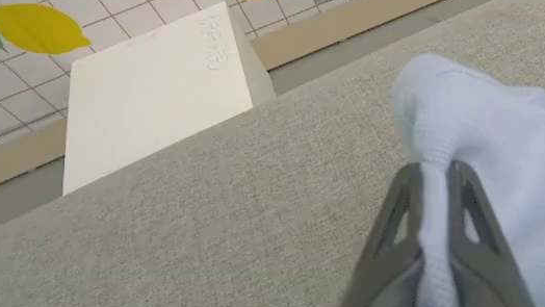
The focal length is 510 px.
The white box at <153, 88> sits sixty-eight centimetres from the camera.
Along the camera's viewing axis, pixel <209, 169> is twenty-five centimetres out.
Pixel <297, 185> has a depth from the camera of twenty-two centimetres.
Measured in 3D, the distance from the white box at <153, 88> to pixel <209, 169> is forty-five centimetres.
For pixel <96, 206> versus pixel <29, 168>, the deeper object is pixel <29, 168>.
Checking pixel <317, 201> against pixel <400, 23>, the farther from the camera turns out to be pixel <400, 23>.
